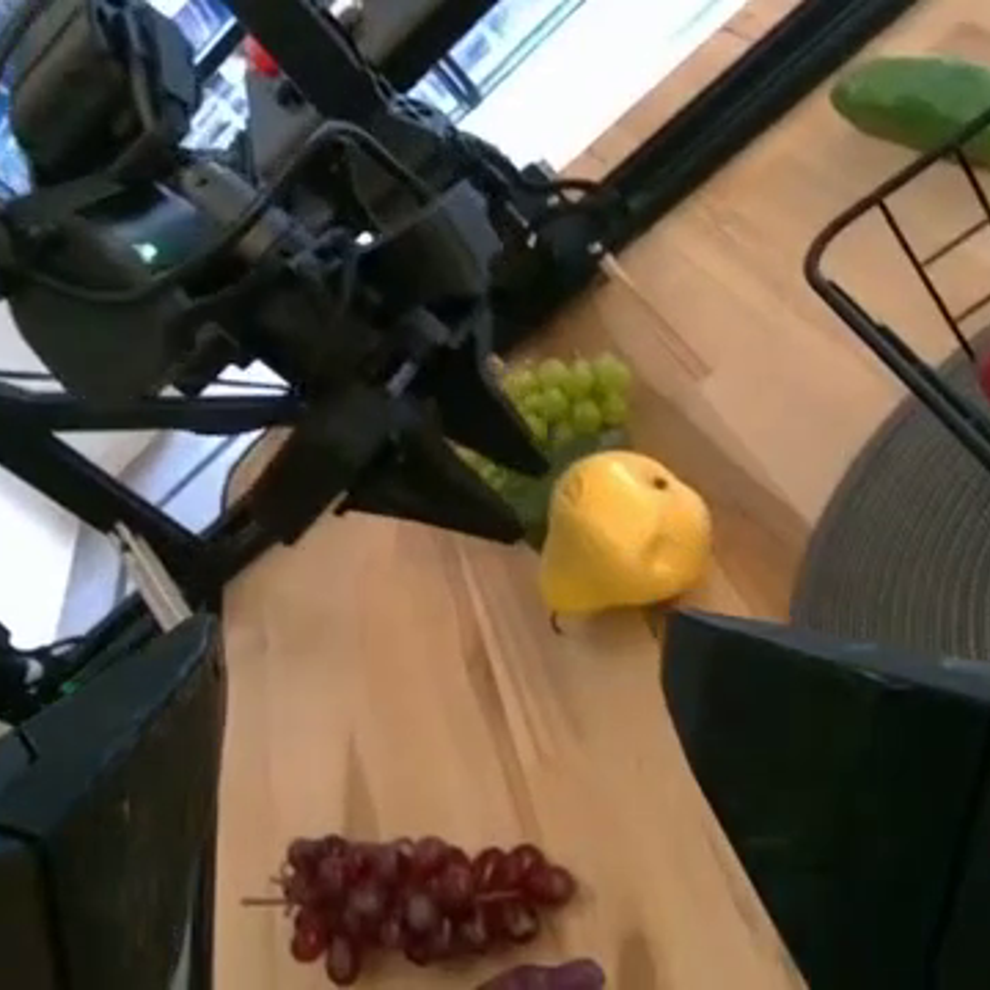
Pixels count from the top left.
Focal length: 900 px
Input: If someone slid the yellow fruit near (628, 537) over to the cucumber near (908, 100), would it travel up or down in the frame?
Output: up
Input: Which is it in the photo: is the cucumber to the left or to the right of the yellow fruit near (628, 537)?
Output: right
Input: Is the yellow fruit near (628, 537) too wide to fit between the fingers when they open to 40 mm?
Output: yes
